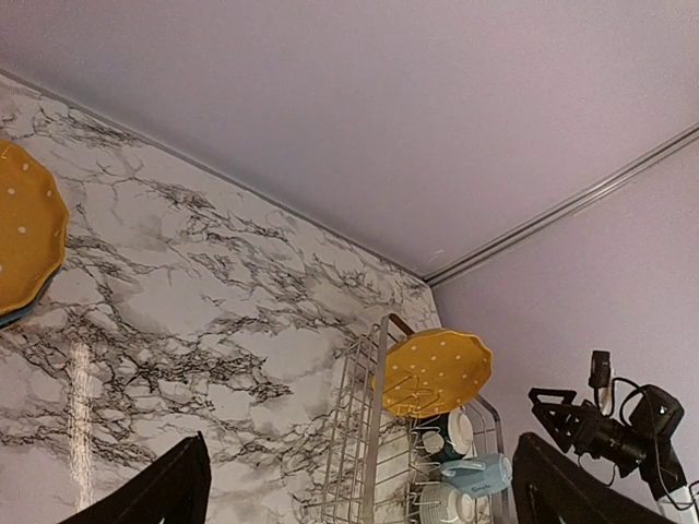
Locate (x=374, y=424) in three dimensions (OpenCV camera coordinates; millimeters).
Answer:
(20, 176, 394)

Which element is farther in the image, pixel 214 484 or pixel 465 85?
pixel 465 85

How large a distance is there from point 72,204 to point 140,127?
7.01 inches

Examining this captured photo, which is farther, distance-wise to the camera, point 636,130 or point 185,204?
point 636,130

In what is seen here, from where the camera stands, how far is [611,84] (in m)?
0.519

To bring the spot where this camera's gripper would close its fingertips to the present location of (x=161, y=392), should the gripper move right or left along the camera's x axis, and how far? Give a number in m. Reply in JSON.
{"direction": "left", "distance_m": 0.195}

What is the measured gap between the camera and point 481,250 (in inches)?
37.68

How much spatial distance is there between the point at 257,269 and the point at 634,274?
82.0cm

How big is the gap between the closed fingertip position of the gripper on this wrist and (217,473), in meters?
0.309

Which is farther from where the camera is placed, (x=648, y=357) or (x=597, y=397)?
(x=648, y=357)

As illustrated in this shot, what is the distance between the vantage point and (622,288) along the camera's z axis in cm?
71.3

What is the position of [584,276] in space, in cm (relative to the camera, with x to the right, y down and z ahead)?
(55.8, 1.8, 78.3)

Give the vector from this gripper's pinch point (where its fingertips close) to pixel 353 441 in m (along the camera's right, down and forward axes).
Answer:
(-0.005, 0.197, 0.404)

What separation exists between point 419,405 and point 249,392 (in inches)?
12.22

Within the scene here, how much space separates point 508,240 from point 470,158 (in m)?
0.355

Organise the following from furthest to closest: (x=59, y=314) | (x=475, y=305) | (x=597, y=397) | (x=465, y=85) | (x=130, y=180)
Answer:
(x=475, y=305) > (x=465, y=85) > (x=597, y=397) > (x=130, y=180) > (x=59, y=314)

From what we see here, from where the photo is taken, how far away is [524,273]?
890 mm

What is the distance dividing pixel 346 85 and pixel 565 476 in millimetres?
515

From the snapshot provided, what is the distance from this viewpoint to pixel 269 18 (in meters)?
0.364

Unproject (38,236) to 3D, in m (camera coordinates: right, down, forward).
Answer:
(-0.270, -0.028, 0.232)

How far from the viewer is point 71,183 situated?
32.2cm

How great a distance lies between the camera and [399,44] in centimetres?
42.9

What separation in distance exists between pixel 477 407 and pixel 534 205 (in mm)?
523

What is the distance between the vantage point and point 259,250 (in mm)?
535

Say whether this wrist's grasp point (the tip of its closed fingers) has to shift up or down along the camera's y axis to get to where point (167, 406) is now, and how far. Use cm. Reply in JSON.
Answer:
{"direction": "down", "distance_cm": 8.2}

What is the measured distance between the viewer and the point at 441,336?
520mm

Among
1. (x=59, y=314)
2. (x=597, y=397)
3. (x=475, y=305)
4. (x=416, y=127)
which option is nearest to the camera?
(x=59, y=314)
